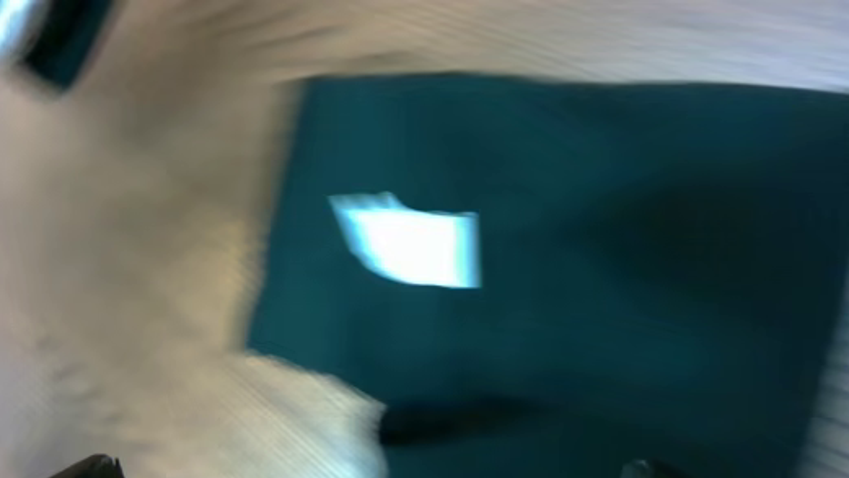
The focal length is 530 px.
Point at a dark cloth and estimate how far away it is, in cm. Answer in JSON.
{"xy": [662, 194], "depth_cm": 20.8}
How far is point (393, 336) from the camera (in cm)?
26.3
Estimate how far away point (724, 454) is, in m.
0.197
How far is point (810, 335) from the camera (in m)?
0.186
